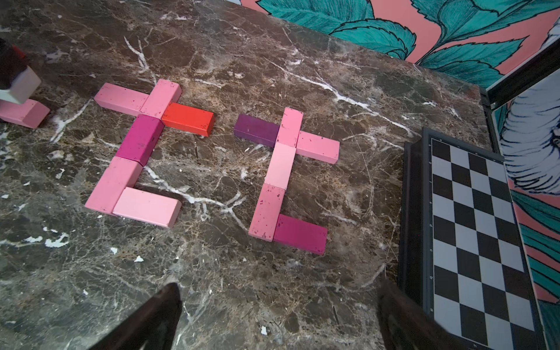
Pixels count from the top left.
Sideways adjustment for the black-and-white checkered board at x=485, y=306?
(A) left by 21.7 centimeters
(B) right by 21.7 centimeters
B
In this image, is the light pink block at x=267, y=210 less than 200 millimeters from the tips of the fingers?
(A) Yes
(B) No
A
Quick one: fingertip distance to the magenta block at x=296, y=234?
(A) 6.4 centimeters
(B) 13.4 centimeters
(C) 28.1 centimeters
B
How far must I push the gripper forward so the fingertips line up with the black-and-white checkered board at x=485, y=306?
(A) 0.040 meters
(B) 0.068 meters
B
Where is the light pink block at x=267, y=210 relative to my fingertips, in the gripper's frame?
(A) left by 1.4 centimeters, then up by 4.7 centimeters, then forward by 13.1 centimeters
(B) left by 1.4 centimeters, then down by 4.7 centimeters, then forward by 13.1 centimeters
B
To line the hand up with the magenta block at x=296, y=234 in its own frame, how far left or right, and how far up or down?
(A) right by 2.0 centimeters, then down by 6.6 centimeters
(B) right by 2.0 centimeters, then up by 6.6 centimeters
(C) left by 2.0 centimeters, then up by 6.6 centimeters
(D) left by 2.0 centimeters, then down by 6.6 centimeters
A
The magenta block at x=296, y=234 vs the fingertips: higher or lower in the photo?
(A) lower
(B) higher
B
